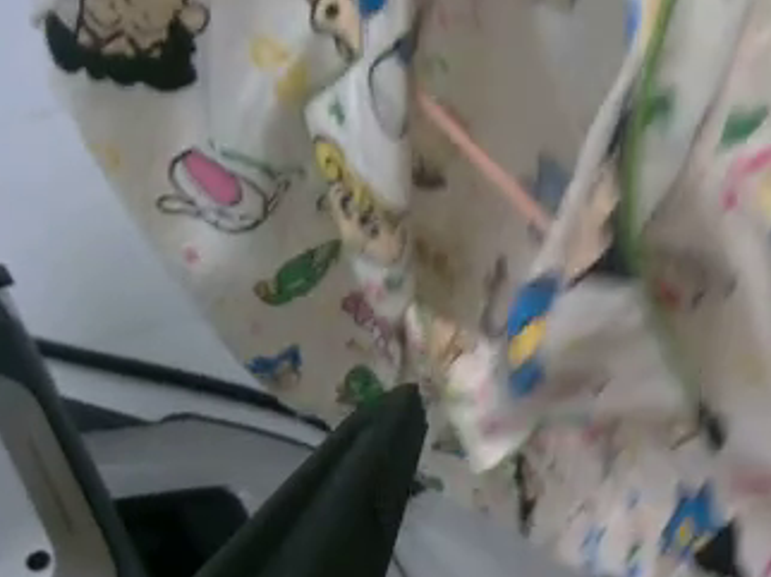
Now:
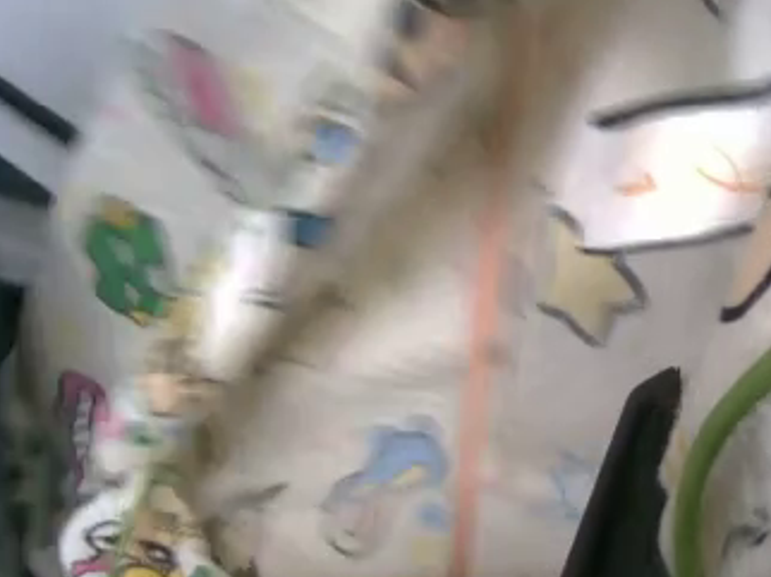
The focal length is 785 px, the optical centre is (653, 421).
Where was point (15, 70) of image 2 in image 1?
[104, 338]
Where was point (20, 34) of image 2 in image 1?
[97, 308]
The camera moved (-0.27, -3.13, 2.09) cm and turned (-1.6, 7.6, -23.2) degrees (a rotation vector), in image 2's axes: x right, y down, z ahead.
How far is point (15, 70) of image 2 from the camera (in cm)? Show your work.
Match in image 1: (104, 338)
Lens distortion: too large to triangulate
Depth by eye: about 89.1 cm
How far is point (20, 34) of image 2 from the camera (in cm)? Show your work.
Match in image 1: (97, 308)
Lens distortion: too large to triangulate
Depth by eye: about 90.3 cm
